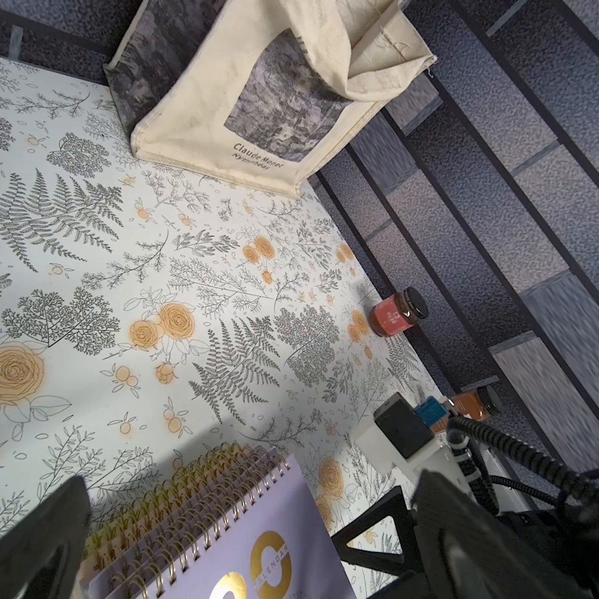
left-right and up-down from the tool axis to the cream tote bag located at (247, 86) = Left: 0.4 centimetres, up: 11.9 centimetres.
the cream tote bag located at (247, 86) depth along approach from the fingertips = 43.4 centimetres.
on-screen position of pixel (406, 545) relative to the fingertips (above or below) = Below.
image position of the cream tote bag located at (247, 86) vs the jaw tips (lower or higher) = Higher.
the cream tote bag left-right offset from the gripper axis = Left: 0.4 centimetres.
